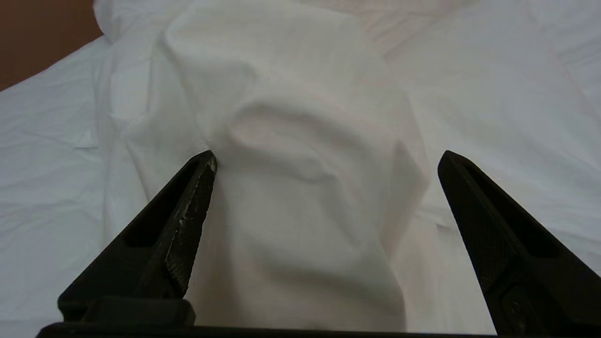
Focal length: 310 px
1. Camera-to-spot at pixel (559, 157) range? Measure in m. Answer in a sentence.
From the lens, the spot at pixel (559, 157) is about 0.331 m away.
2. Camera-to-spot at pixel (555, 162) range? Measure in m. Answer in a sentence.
From the lens, the spot at pixel (555, 162) is about 0.330 m away.
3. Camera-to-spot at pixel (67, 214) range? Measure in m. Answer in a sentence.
From the lens, the spot at pixel (67, 214) is about 0.438 m away.
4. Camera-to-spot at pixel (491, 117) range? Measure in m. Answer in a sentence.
From the lens, the spot at pixel (491, 117) is about 0.362 m away.
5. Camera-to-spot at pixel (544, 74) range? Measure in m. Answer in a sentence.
From the lens, the spot at pixel (544, 74) is about 0.388 m away.
